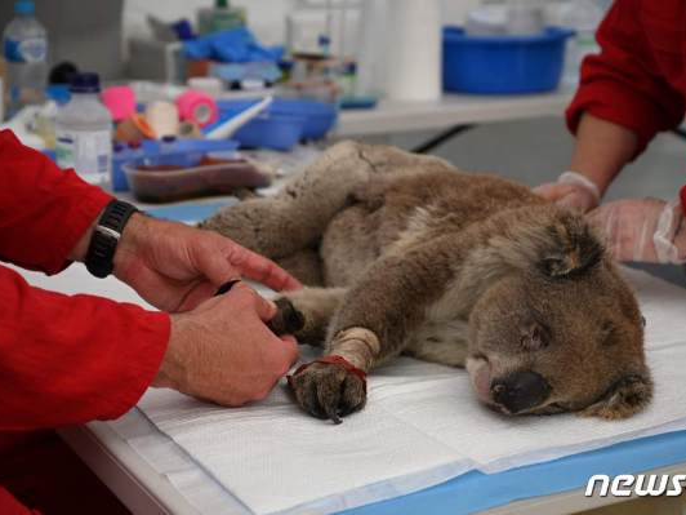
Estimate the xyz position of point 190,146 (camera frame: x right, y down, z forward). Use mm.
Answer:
(-448, -325, 2527)

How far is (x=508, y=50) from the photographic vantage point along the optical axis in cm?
376

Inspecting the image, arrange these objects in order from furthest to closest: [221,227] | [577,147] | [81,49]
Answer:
[81,49]
[577,147]
[221,227]

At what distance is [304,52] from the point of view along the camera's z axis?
3.69 m

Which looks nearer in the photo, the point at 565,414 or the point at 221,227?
the point at 565,414

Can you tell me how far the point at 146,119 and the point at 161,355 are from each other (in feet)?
5.53

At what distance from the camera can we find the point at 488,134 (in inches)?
186

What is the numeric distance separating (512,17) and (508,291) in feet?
9.22

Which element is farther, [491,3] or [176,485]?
[491,3]

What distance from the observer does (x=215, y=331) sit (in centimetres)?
124

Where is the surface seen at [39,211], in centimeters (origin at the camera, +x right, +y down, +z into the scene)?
(-53, -8, 152)

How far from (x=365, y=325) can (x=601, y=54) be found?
1.34 metres

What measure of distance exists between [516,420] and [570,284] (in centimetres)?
26

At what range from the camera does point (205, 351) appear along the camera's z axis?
1202 mm

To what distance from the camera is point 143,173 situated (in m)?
2.24

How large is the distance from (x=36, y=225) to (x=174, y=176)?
80cm

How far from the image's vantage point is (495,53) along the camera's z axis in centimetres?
379

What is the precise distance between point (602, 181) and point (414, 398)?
1.22 m

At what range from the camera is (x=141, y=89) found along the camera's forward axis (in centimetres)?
314

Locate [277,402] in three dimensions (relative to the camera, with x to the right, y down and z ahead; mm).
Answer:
(-101, 224, 1331)

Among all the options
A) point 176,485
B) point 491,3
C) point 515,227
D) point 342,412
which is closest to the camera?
point 176,485

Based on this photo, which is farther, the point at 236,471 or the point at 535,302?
the point at 535,302

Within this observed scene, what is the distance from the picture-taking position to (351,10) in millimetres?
4418
